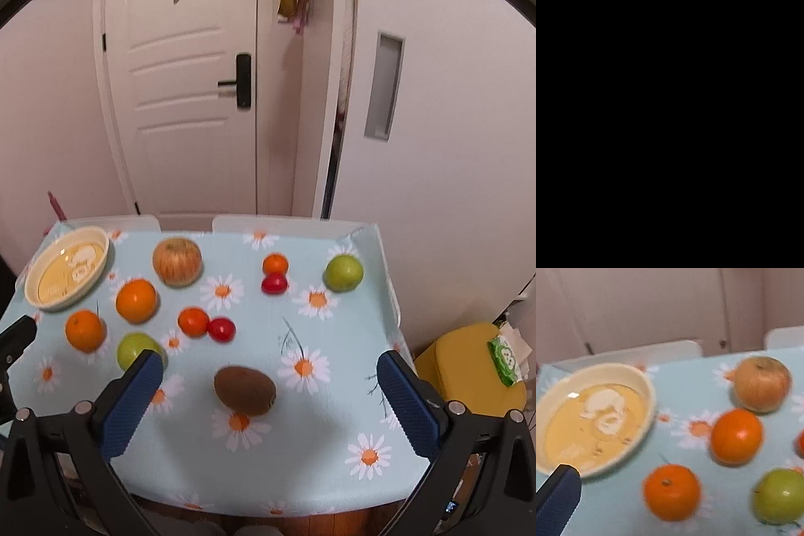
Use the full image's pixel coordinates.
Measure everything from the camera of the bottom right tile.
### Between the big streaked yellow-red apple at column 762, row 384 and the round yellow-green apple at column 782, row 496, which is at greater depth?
The big streaked yellow-red apple, by depth.

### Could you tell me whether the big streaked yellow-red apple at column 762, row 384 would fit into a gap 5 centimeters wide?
no

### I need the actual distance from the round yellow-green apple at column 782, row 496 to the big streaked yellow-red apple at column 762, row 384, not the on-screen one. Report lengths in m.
It comes to 0.132 meters.

